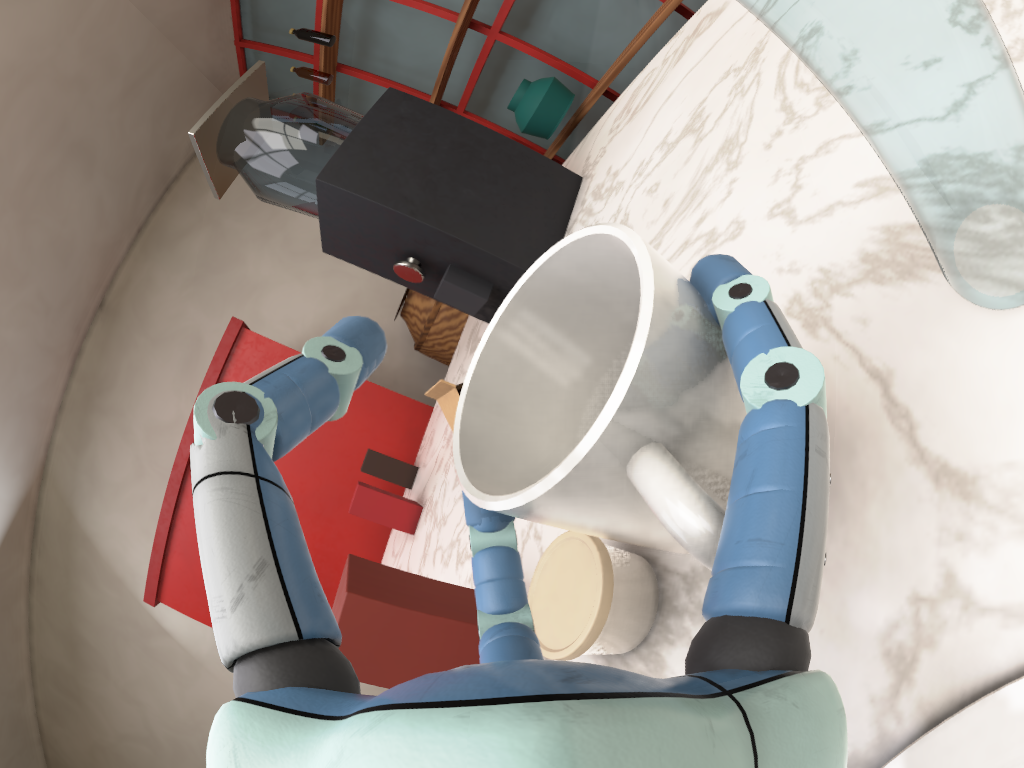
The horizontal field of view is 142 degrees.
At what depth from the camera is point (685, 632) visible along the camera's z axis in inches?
7.88

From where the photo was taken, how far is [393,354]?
7.886ft

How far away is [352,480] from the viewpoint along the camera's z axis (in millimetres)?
1522

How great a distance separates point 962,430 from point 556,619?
0.25m

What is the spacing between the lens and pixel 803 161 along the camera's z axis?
0.23 m

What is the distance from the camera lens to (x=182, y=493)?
48.95 inches

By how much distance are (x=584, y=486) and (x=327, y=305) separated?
8.304ft

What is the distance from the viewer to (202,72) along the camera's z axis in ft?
5.21

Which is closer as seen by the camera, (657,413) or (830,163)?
(657,413)

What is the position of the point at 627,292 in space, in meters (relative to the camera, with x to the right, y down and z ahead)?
(0.044, -0.035, 0.149)

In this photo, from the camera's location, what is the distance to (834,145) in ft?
0.67

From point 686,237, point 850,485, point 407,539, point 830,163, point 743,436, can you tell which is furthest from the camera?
point 407,539

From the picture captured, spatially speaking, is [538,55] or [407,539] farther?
[538,55]

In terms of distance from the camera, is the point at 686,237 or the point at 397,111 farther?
the point at 397,111

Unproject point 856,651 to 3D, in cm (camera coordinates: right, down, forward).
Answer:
(14.8, 11.5, 10.5)

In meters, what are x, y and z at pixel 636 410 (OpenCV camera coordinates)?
(0.026, 0.006, 0.083)

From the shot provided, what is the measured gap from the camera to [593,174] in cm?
77.2

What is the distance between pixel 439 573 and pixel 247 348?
1.31 metres

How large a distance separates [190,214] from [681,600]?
10.331 ft

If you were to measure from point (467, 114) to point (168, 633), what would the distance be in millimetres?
3649

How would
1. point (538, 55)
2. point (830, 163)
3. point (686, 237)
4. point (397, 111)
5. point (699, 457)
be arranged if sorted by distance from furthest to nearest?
point (538, 55)
point (397, 111)
point (686, 237)
point (830, 163)
point (699, 457)

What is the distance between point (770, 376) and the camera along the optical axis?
6.8cm
